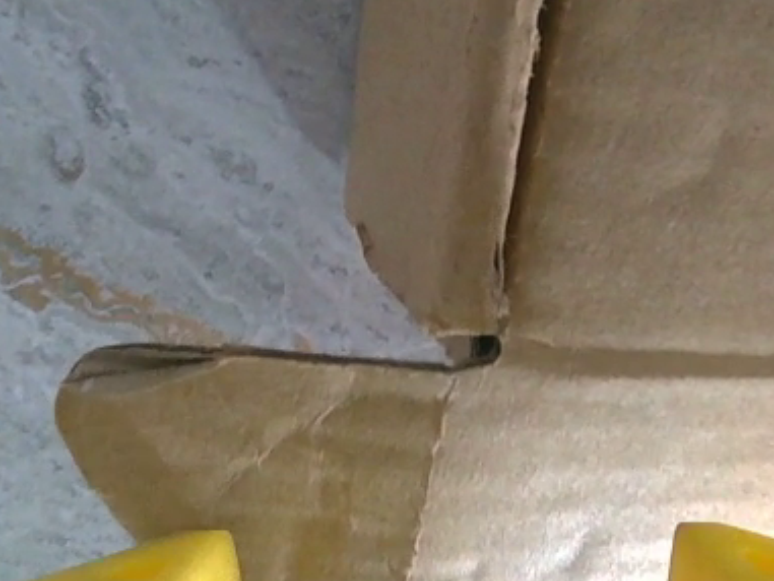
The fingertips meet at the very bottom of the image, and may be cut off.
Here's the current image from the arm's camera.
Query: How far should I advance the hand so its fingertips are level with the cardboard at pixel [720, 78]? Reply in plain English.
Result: The cardboard at pixel [720, 78]: 1.8 cm.
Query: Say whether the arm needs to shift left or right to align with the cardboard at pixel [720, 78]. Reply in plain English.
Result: Right!
